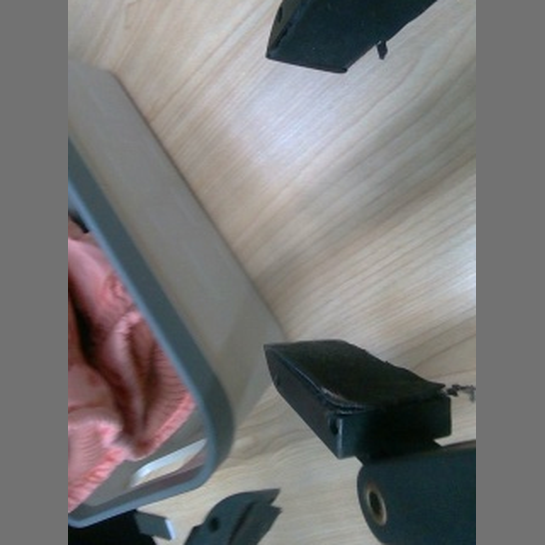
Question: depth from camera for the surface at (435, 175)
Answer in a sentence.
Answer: Seen from the camera, the surface at (435, 175) lies at a depth of 170 mm.

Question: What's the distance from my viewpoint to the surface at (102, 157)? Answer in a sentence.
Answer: The z-distance from the camera to the surface at (102, 157) is 189 mm.

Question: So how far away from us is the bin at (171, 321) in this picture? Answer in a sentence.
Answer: Looking through the camera, the bin at (171, 321) is about 166 mm away.

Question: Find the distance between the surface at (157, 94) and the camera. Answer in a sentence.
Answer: Measured from the camera, the surface at (157, 94) is 233 mm away.

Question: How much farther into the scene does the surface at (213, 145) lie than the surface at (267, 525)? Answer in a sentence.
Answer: Relative to the camera, the surface at (213, 145) is deeper than the surface at (267, 525) by 111 mm.

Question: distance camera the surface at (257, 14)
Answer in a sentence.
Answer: The depth of the surface at (257, 14) is 188 mm.

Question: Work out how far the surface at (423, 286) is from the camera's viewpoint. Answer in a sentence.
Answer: The surface at (423, 286) lies at roughly 188 mm from the camera.

